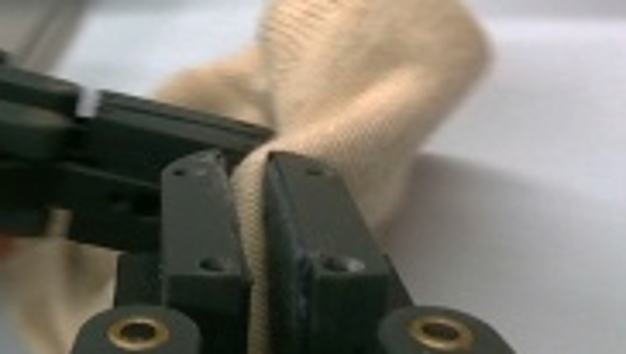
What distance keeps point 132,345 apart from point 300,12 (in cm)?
5.8

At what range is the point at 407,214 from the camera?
0.491ft

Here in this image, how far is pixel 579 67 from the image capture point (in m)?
0.157

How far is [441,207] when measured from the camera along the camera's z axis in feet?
0.487

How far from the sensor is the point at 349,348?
73 mm

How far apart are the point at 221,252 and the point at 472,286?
0.237 ft

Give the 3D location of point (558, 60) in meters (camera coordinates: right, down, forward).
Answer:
(0.048, -0.023, 0.160)

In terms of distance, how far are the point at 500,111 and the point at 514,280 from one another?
0.038m

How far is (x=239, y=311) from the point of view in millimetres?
72

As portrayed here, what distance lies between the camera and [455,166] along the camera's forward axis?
0.153 meters

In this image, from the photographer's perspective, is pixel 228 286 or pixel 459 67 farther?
pixel 459 67

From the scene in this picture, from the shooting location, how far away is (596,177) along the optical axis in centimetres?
14.1

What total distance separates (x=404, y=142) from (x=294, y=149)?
1.5cm

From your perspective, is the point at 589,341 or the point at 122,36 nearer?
the point at 589,341

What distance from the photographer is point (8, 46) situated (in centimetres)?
23.8

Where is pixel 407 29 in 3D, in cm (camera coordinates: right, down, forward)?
(1.2, -2.0, 10.3)

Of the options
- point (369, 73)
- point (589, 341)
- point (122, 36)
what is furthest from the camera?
point (122, 36)

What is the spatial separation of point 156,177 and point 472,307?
0.059 metres

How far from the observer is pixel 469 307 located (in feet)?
0.441

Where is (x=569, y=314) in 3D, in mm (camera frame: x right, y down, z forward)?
(40, 22, 128)

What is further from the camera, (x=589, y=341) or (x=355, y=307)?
(x=589, y=341)

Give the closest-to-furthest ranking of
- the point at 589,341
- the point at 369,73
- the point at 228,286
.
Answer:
the point at 228,286
the point at 369,73
the point at 589,341

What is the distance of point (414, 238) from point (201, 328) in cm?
8.0
